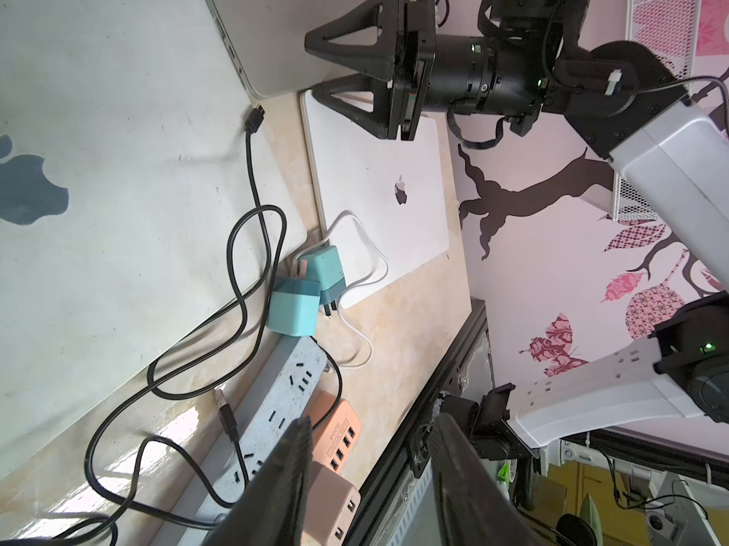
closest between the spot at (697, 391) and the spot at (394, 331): spot at (697, 391)
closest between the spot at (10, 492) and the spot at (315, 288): spot at (10, 492)
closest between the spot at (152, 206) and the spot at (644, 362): spot at (152, 206)
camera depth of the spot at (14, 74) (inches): 6
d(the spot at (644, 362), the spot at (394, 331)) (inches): 11
